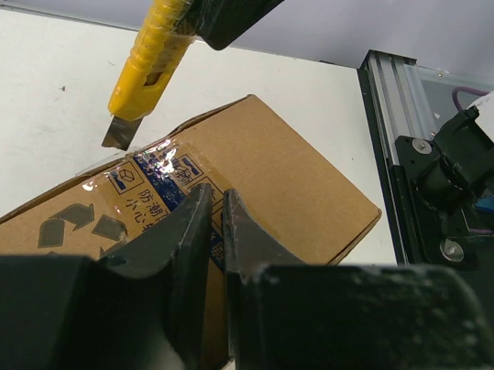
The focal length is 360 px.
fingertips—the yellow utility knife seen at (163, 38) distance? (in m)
0.065 m.

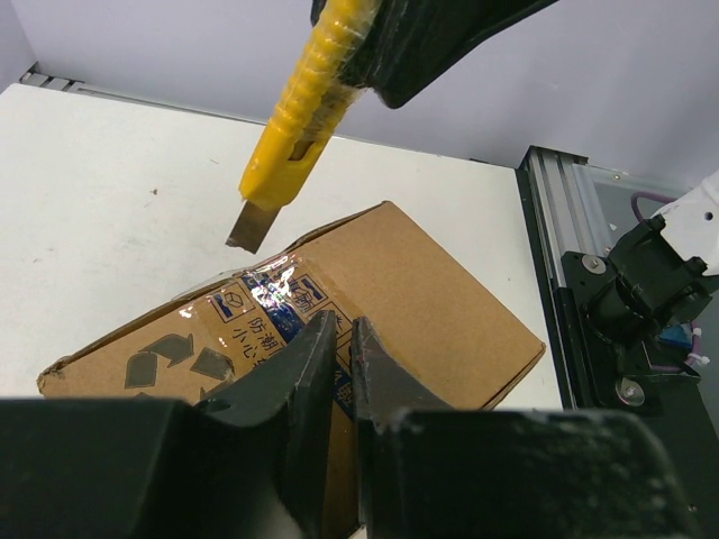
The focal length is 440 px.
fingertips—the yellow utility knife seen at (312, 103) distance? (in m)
0.071 m.

